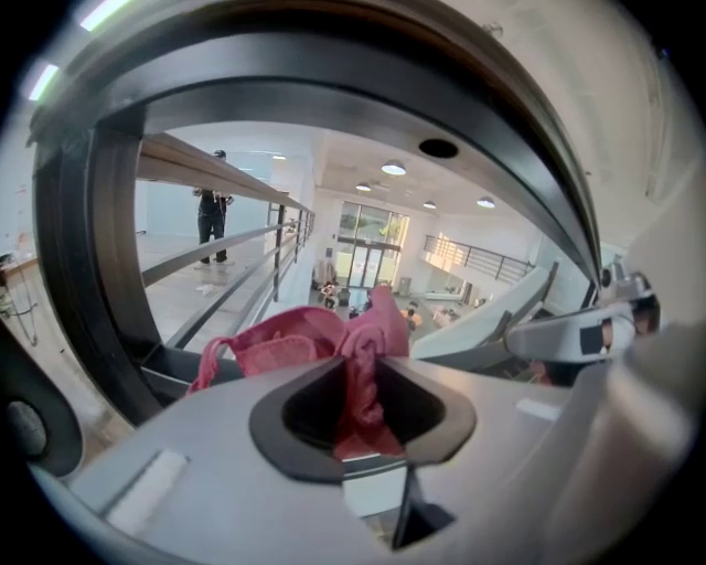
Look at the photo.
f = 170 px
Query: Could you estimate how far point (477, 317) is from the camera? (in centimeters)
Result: 222.8 centimeters
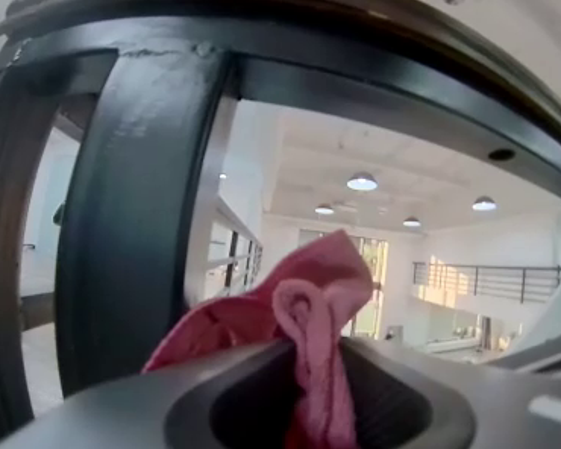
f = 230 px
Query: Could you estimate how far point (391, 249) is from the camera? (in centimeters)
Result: 755.2 centimeters
